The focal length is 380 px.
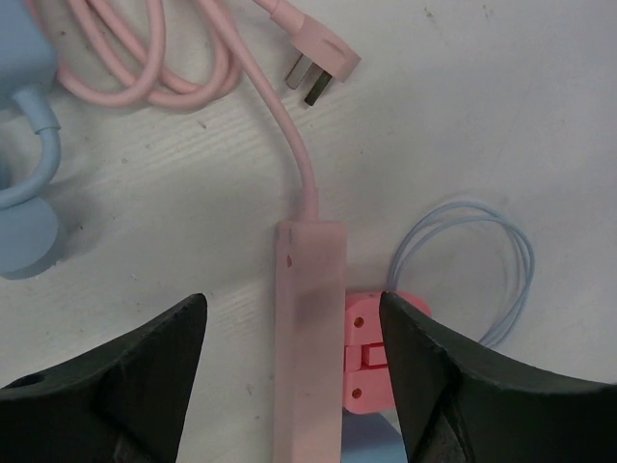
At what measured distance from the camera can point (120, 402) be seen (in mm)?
77

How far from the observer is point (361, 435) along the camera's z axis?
212 millimetres

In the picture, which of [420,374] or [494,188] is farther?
[494,188]

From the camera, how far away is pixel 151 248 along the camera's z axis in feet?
0.660

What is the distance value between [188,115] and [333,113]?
0.265ft

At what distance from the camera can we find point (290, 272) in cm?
18.4

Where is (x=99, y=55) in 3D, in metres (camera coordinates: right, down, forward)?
(-0.102, -0.085, 0.177)

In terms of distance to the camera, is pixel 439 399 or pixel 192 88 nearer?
pixel 439 399

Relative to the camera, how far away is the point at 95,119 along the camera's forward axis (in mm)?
184

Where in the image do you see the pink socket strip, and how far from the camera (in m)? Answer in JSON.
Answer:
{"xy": [308, 329], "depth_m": 0.183}

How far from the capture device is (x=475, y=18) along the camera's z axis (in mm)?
238

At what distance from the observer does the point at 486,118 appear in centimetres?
25.1

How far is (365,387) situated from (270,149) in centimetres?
14.2

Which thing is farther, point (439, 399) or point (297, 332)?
point (297, 332)

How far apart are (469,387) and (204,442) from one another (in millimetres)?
209

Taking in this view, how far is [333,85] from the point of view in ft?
0.712

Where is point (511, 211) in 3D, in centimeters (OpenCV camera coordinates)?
(14.2, -1.7, 26.9)

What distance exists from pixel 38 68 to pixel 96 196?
0.063 m
